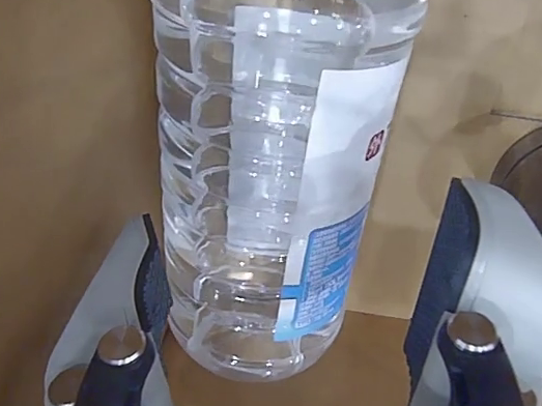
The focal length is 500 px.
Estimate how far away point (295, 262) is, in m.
0.153
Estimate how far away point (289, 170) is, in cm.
13.5
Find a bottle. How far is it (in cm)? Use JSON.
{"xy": [289, 8], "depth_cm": 11.3}
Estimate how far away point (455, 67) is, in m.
0.172
